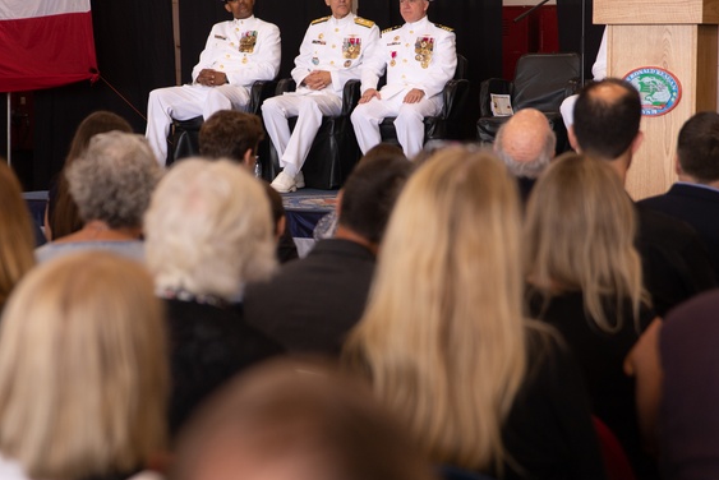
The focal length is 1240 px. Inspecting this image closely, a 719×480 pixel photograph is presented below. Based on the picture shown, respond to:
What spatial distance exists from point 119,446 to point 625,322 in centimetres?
137

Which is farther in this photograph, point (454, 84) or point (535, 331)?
point (454, 84)

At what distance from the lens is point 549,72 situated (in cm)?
739

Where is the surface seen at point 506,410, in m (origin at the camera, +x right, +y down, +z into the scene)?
(0.22, 0.25, 1.85)

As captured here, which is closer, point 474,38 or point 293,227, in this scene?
point 293,227

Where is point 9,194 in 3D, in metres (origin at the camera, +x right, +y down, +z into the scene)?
(-0.64, -0.08, 2.25)

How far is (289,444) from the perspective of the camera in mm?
688

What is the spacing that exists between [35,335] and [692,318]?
104 cm

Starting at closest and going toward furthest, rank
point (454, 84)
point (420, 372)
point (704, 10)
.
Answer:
point (420, 372), point (704, 10), point (454, 84)

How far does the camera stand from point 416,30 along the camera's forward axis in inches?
307

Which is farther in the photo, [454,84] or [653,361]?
[454,84]

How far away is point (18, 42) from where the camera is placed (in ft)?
29.3

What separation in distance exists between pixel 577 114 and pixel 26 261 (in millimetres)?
2007

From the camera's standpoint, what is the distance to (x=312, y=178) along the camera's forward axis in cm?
779

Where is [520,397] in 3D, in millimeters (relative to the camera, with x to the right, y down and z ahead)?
(242, 237, 1877)

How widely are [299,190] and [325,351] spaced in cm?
526

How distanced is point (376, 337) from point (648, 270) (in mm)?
1225

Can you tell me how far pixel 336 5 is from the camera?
26.4 feet

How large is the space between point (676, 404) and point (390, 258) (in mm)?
493

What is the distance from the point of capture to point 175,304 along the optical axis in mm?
2064

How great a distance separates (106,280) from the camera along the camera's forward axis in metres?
1.40

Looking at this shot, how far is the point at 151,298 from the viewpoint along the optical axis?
1423mm

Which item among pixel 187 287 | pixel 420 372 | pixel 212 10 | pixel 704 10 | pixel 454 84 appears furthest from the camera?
pixel 212 10
